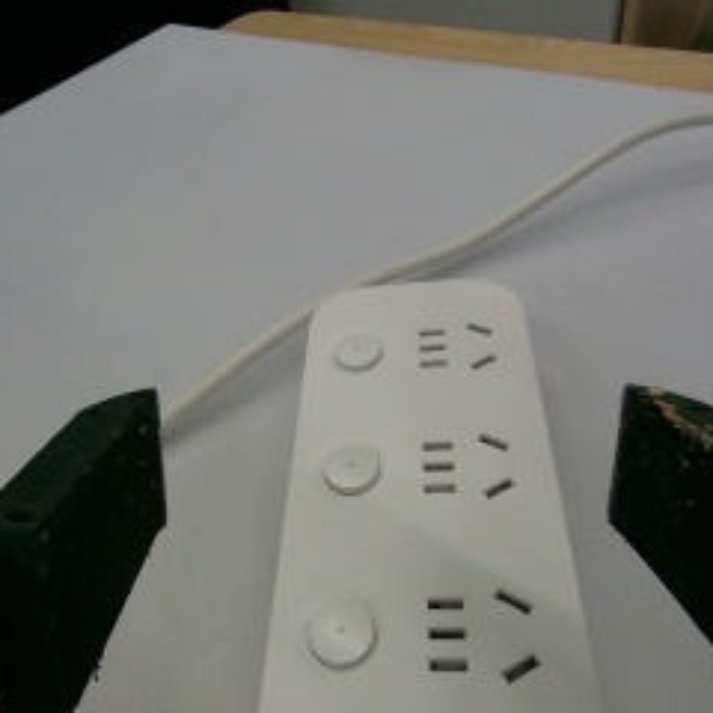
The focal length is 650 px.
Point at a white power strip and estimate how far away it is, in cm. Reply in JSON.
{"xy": [426, 604], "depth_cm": 14.0}
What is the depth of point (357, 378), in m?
0.188
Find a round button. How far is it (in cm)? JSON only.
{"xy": [340, 631], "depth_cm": 13.8}
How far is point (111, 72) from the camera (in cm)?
48.5
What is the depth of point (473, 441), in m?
0.167
